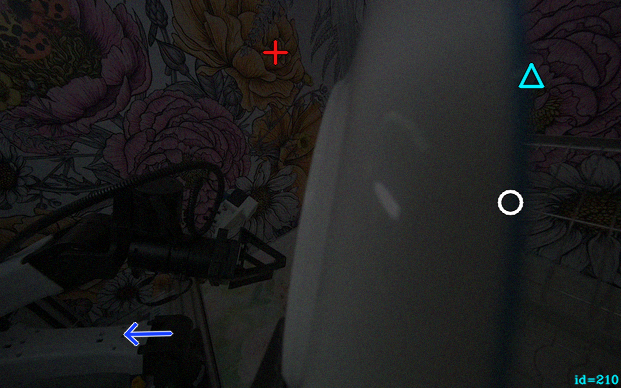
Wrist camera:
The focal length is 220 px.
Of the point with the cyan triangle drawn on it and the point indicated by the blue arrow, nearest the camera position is the point indicated by the blue arrow.
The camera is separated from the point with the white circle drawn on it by 2.2 inches.
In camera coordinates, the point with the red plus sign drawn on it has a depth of 24.8 inches.
